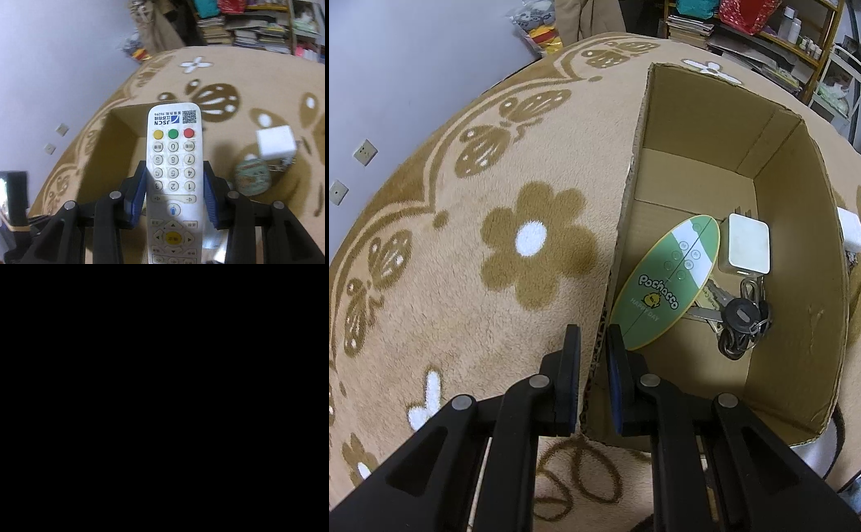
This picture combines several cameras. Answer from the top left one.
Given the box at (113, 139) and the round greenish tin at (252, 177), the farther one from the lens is the box.
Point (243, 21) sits 76 centimetres from the camera.
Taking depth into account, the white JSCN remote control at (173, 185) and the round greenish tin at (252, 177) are 15 centimetres apart.
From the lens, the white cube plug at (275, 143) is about 20 centimetres away.
